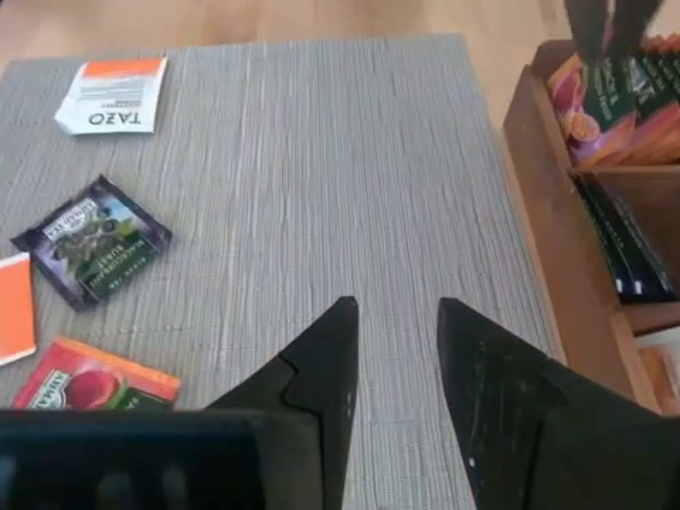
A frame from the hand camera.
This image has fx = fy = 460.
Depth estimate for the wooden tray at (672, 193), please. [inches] Around 9.6 in
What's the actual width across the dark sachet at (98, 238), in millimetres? Around 61 mm
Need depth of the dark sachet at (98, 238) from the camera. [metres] Around 0.264 m
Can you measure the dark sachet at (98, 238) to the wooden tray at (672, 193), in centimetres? Around 31.9 cm
